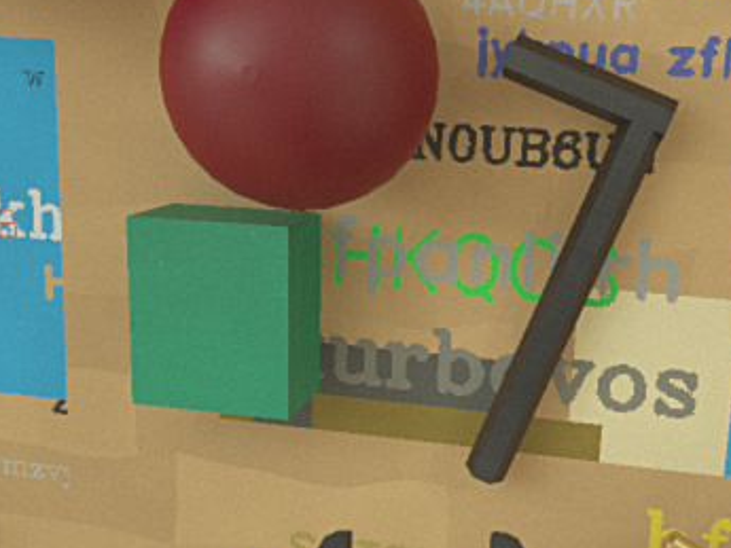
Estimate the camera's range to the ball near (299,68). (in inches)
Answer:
Roughly 5.0 inches
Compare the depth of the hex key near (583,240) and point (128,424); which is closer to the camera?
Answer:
The hex key near (583,240)
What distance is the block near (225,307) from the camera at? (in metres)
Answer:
Roughly 0.161 metres
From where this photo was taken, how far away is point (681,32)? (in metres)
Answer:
Roughly 0.149 metres
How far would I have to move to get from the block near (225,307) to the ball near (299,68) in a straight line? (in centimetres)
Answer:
Roughly 4.8 centimetres
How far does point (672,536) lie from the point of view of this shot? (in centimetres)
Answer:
Roughly 15.2 centimetres
